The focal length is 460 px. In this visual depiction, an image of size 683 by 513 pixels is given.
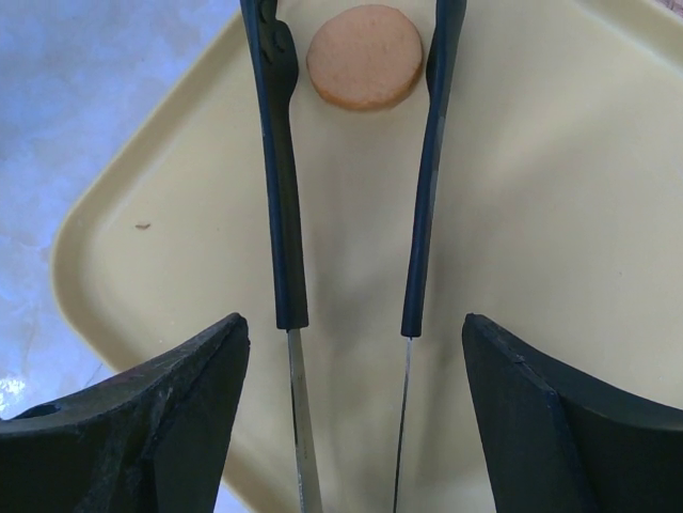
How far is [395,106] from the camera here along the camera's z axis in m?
0.177

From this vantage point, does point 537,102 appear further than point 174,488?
Yes

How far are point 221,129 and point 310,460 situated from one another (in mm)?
131

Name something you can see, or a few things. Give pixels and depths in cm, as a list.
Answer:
- yellow tray [613, 214]: 15.8 cm
- round orange cookie [364, 59]: 17.2 cm

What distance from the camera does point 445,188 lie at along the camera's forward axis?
6.69 inches

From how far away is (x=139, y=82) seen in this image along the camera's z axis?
20.9cm

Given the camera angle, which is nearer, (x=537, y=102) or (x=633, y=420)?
(x=633, y=420)

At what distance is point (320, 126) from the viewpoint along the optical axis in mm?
181

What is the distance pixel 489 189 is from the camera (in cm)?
16.7

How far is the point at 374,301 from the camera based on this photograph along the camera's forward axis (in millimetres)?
170

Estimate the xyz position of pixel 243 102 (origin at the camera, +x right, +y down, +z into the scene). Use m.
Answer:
(-0.039, -0.062, 0.188)

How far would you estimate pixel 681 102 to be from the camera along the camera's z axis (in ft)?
0.516

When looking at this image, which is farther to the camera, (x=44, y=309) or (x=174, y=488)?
(x=44, y=309)

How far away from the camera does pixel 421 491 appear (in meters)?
0.160

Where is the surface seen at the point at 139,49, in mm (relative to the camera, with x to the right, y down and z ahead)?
(-90, -92, 211)

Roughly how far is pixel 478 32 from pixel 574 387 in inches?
5.66

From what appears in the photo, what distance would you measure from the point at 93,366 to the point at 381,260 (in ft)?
0.420

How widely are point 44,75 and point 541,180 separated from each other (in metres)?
0.223
